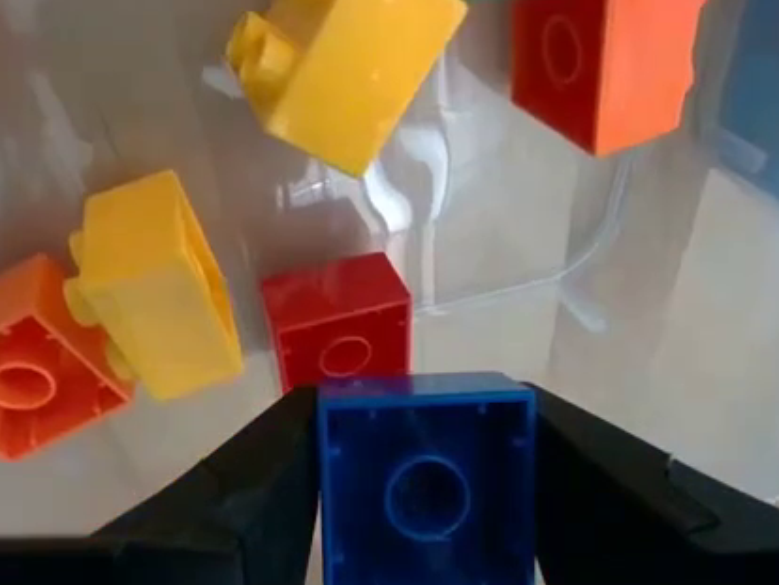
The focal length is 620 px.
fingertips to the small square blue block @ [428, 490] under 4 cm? yes
